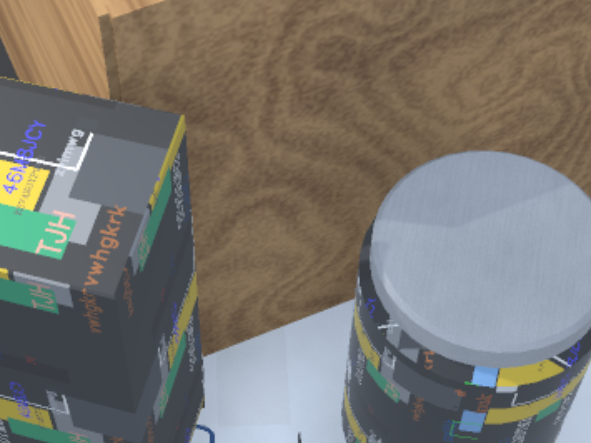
I need to know: is the spot at pixel (588, 180) over 1000 millimeters from the camera? -> No
Find the distance between the spot at pixel (340, 343) and the camera. -> 626 millimeters
the jar located at (473, 328) further than 1000 millimeters from cam -> No
What's nearer the camera in this picture, the spot at pixel (0, 220) or the spot at pixel (363, 400)? -> The spot at pixel (0, 220)
Estimate how far from the lens the spot at pixel (423, 67) is. -> 512 millimeters
Tell me the distance between the spot at pixel (423, 67) and the jar located at (473, 328). -> 103 millimeters
I'd like the distance from the camera to the spot at pixel (360, 200). -> 569 millimeters
